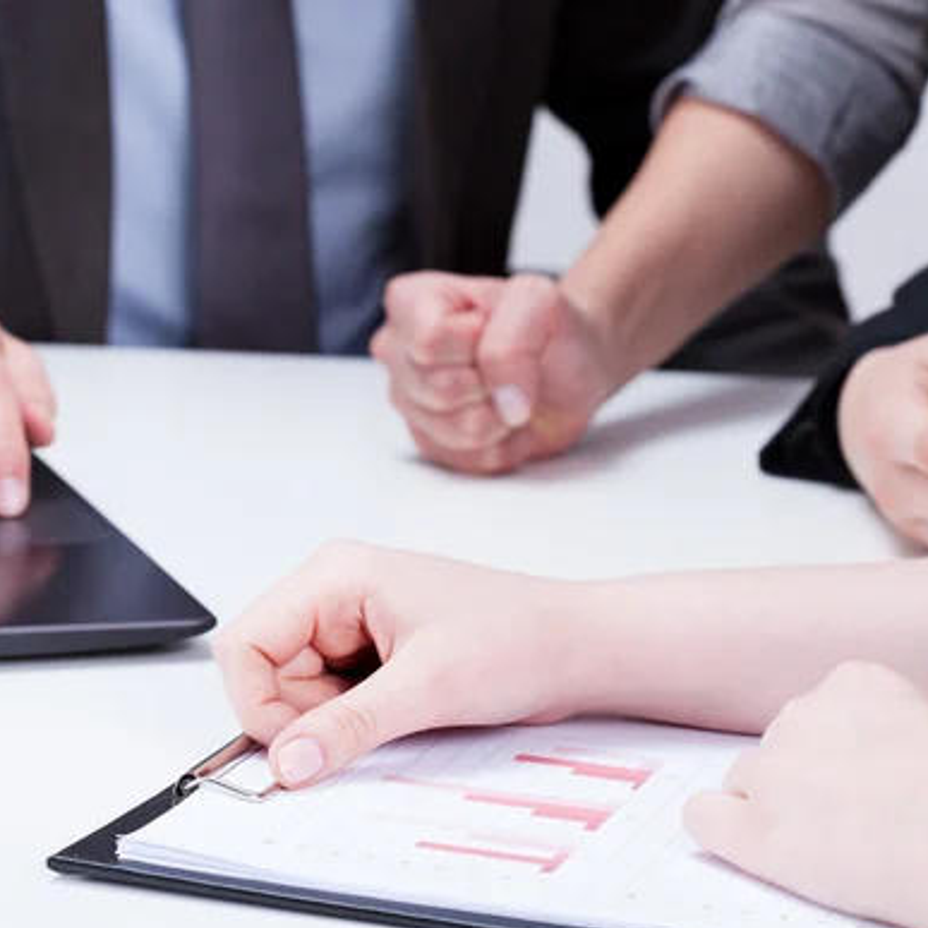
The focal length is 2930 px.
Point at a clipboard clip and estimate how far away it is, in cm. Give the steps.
Location: (221, 770)
Opposite edges: (178, 780), (276, 782)
Apparent span = sqrt((276 - 178)^2 + (782 - 780)^2) = 98 px
Actual span ≈ 3.5 cm
Depth = focal length * actual span / apparent span = 2930 * 3.5 / 98 = 104.6 cm
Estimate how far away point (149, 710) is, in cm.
113.4
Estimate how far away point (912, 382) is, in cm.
142.8
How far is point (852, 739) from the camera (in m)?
1.001
